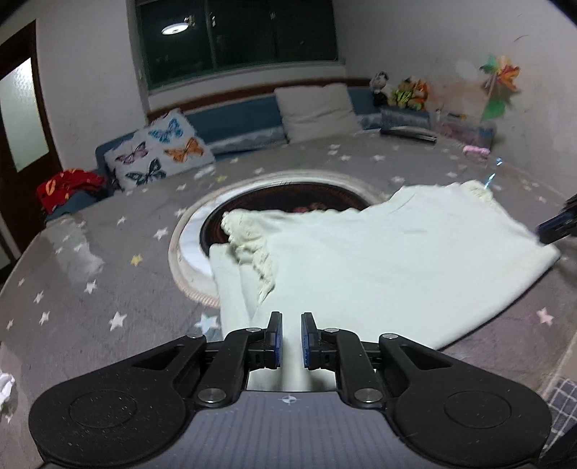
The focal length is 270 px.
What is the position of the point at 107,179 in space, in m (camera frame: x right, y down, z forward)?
(-1.198, -0.484, 1.398)

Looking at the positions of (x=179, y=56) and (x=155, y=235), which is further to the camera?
(x=179, y=56)

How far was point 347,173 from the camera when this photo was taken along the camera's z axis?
0.453 meters

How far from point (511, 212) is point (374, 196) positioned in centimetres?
23.3

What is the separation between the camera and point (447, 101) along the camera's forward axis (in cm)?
149.6

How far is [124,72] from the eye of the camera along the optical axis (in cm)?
129.4

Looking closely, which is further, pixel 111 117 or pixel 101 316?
pixel 111 117

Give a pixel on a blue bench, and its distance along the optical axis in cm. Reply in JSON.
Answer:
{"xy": [234, 121], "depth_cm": 171.8}

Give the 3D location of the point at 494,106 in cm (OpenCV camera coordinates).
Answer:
(120.6, -87.1, 105.5)

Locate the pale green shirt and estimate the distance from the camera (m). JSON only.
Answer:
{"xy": [379, 260], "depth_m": 0.242}

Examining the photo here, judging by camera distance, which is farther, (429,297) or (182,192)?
(182,192)

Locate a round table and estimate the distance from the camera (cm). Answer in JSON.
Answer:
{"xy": [108, 252], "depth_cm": 33.6}

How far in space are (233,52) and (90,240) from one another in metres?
2.573

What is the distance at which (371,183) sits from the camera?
16.19 inches

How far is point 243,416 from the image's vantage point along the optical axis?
0.175ft

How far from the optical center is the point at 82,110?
129.1 cm

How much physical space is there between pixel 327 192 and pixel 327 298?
241 mm

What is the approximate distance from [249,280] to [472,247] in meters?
0.238

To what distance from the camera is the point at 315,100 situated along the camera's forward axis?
5.634 ft

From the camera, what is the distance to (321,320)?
0.620 ft
